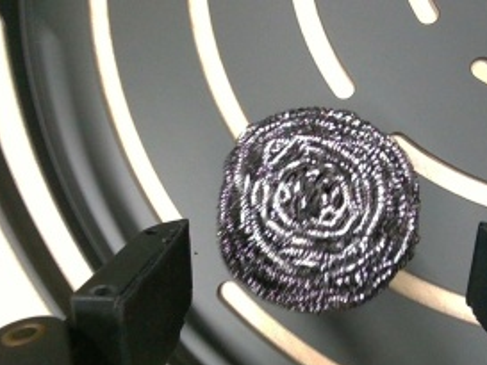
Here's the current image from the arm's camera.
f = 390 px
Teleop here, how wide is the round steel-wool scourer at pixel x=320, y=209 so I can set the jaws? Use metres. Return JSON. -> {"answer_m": 0.054}
